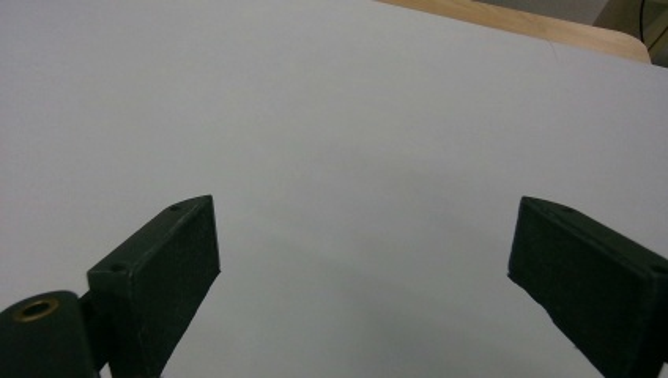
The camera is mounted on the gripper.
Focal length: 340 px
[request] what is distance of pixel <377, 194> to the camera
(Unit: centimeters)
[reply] I'd say 18 centimeters.
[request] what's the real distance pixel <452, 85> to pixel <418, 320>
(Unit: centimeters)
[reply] I get 16 centimeters.
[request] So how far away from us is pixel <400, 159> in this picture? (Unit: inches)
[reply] Looks like 7 inches.
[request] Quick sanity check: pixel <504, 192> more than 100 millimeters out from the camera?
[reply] yes
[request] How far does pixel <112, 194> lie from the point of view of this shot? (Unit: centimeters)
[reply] The camera is 17 centimeters from pixel <112, 194>.
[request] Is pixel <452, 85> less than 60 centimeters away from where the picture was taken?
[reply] yes
